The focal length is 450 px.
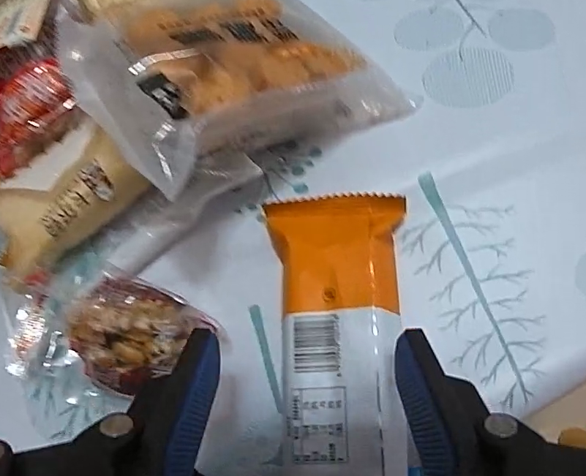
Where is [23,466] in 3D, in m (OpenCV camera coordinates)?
(-0.052, 0.044, 0.067)

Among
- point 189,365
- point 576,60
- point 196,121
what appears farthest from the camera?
point 576,60

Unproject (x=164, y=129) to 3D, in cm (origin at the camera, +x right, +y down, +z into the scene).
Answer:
(-3.9, -3.3, 13.0)

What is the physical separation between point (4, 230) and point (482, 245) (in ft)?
0.718

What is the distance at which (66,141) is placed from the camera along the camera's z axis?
0.189 metres

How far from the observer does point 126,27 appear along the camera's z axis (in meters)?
0.151

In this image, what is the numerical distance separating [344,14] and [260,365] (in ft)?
0.577

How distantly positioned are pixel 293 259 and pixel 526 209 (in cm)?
9.4

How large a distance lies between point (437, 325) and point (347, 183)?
0.068 meters

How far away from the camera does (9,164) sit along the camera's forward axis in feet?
0.633

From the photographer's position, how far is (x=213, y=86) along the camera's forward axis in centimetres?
14.0

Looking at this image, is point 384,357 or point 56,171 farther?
point 56,171

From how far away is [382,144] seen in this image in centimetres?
18.4

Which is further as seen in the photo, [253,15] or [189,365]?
[253,15]

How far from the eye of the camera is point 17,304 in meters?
0.179

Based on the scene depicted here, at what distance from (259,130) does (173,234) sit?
6.1 cm

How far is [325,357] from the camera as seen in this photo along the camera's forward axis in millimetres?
143

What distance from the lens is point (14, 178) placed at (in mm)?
194

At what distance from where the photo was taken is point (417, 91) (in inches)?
7.41

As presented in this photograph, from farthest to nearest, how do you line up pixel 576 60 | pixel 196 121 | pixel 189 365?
pixel 576 60, pixel 196 121, pixel 189 365

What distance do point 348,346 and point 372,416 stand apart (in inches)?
0.97

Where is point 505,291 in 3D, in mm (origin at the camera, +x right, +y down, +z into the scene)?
(79, 21, 154)

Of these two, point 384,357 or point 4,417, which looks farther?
point 4,417
